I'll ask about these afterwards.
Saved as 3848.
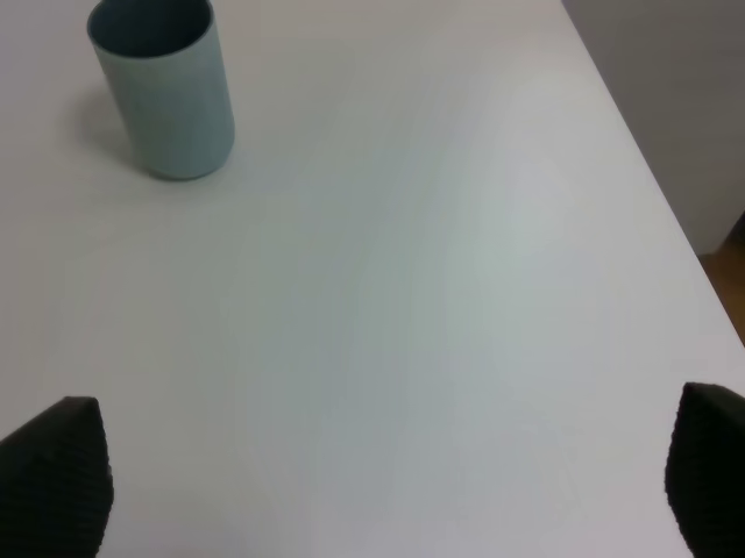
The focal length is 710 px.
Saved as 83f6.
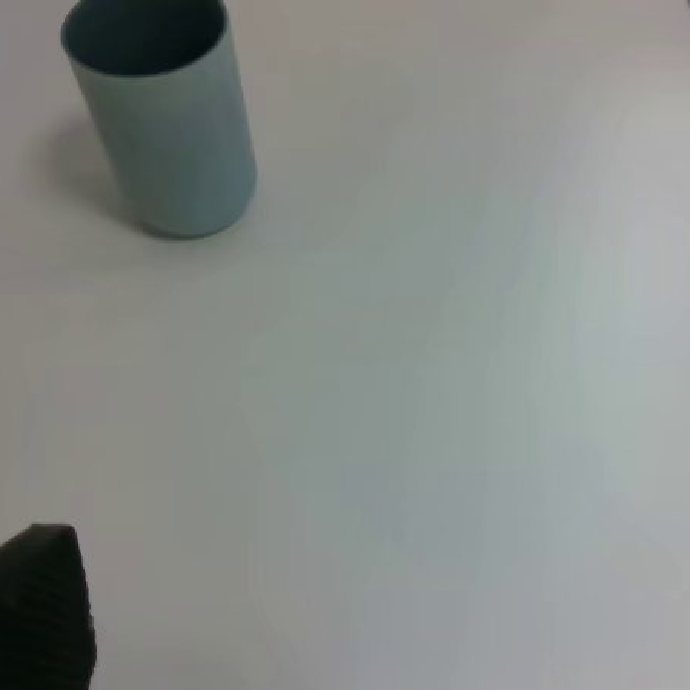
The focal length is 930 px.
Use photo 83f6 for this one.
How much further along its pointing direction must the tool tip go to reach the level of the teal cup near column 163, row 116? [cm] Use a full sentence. Along the gripper's pointing direction, the teal cup near column 163, row 116 lies ahead of the fingertips by 31.7cm.
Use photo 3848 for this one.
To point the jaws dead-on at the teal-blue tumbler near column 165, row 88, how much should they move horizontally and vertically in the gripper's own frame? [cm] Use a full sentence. Getting the TCP in line with the teal-blue tumbler near column 165, row 88 takes 11.1cm to the left and 1.9cm up.
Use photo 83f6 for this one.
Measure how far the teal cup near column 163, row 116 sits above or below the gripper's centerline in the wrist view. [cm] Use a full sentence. Viewed through the wrist-mounted camera, the teal cup near column 163, row 116 is displaced vertically from the gripper's boresight by 1.9cm up.
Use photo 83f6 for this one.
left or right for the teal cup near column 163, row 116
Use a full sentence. Compared with the jaws, the teal cup near column 163, row 116 is off to the left.
